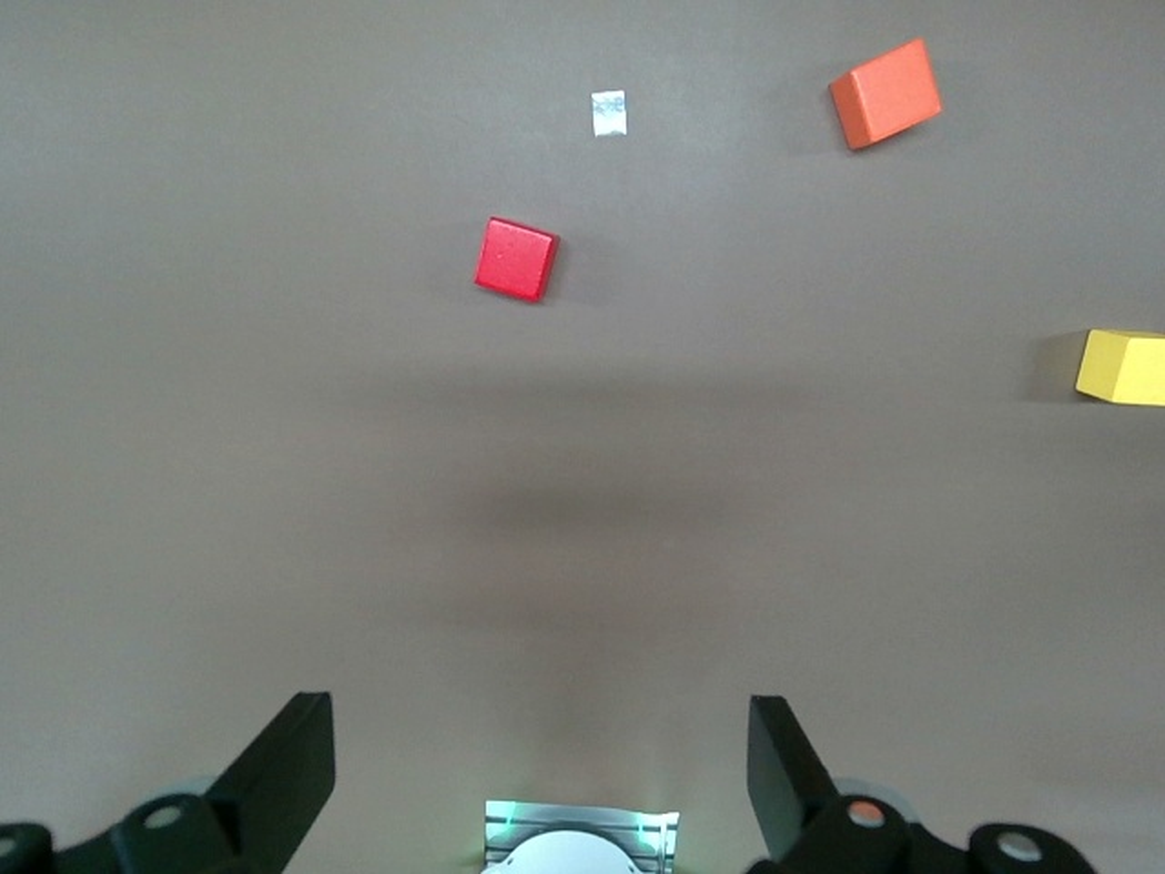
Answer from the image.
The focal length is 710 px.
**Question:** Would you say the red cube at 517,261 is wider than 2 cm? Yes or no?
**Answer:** Yes

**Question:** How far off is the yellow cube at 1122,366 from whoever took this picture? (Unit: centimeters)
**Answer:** 51.4 cm

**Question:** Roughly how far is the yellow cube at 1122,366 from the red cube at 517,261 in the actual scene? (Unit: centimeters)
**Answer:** 45.2 cm

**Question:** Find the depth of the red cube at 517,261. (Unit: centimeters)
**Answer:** 52.4 cm

